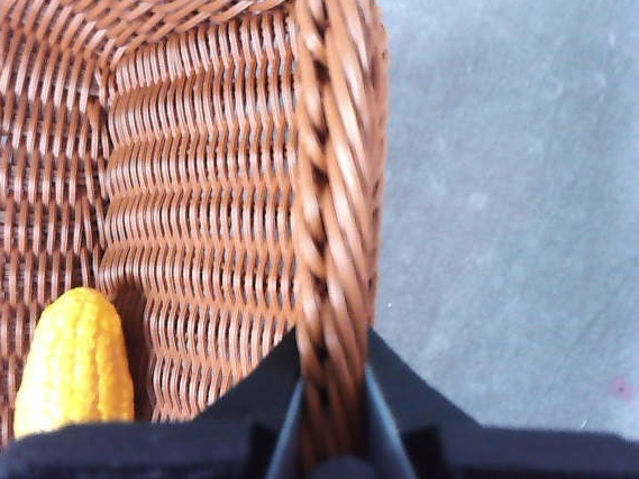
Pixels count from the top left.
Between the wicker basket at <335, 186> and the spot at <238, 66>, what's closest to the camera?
Of the wicker basket at <335, 186> and the spot at <238, 66>, the one in front from the camera's view is the wicker basket at <335, 186>.
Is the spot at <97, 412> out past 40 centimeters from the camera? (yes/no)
No.
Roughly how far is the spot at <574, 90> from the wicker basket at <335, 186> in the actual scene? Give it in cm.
The straight-line distance between the spot at <574, 90> and the wicker basket at <335, 186> is 26 centimeters.
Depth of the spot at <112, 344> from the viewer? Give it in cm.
In camera coordinates, the spot at <112, 344> has a depth of 21 centimeters.
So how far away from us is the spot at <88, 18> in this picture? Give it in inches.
Relative to the camera, the spot at <88, 18> sits at a depth of 9 inches.
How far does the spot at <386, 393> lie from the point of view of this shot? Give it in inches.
The spot at <386, 393> lies at roughly 4 inches from the camera.
